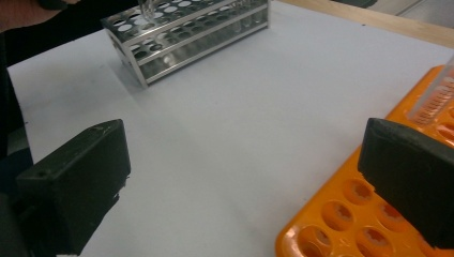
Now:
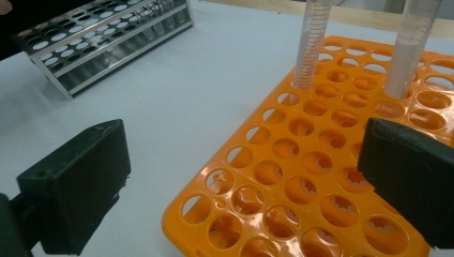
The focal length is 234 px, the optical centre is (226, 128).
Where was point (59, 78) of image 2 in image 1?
[140, 66]
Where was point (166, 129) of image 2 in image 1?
[245, 136]
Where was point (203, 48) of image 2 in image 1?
[281, 53]
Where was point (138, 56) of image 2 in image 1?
[212, 52]
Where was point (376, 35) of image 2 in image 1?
out of view
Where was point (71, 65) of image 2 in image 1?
[153, 55]
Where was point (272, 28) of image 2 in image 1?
[357, 40]
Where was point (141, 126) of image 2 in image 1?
[219, 129]
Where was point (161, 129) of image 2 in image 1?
[240, 135]
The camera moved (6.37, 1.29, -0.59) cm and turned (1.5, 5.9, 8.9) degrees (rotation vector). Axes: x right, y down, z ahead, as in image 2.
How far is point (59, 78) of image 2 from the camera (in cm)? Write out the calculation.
In image 1: (140, 66)
Lens distortion: small
Without the rotation = (140, 66) rotated by (-1.5, -5.9, -8.9) degrees = (104, 86)
Shift in x = 104 - 59 = 45 px
Pixels from centre = 104 - 226 = -122 px
Depth = (focal length × move right - pixels from centre × move ahead) / shift = (234 × 6.37 - (-122) × (-0.59)) / 45 = (1490.58 - 71.98) / 45 = 1418.6 / 45 = 31.5 cm
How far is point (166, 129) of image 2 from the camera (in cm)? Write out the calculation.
In image 1: (245, 136)
Lens distortion: small
Without the rotation = (245, 136) rotated by (-1.5, -5.9, -8.9) degrees = (222, 141)
Shift in x = 222 - 166 = 56 px
Pixels from centre = 222 - 226 = -4 px
Depth = (focal length × move right - pixels from centre × move ahead) / shift = (234 × 6.37 - (-4) × (-0.59)) / 56 = (1490.58 - 2.36) / 56 = 1488.22 / 56 = 26.6 cm
